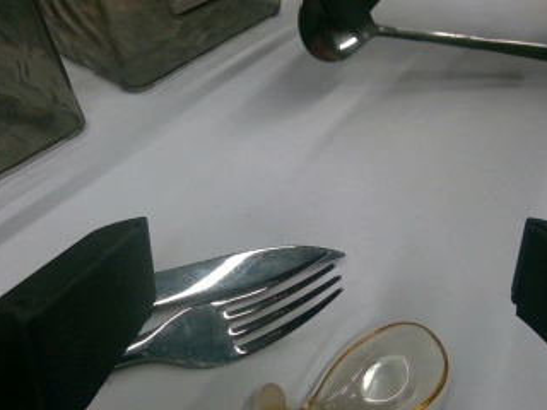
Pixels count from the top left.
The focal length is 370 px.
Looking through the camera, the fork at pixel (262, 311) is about 14 cm away.
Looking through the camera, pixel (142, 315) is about 8 cm away.
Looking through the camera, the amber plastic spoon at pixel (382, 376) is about 12 cm away.
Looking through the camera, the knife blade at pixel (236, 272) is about 15 cm away.
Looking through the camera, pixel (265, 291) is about 14 cm away.
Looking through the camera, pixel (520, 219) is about 17 cm away.
